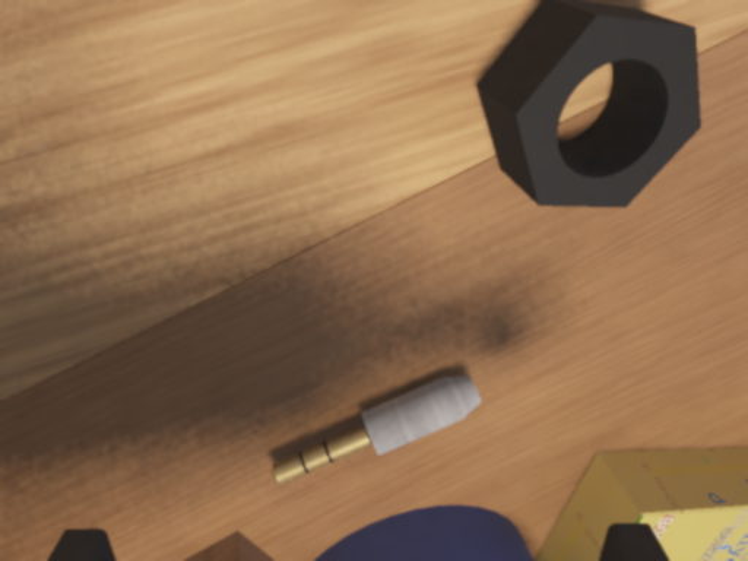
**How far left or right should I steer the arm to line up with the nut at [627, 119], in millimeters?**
right: 61 mm

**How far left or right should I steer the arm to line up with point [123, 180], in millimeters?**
left: 48 mm

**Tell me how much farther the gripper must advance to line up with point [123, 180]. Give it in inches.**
around 1.6 in

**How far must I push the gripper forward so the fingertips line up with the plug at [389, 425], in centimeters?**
around 4.7 cm

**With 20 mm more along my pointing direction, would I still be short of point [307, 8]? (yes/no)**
yes

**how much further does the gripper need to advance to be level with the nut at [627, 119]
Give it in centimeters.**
around 5.7 cm

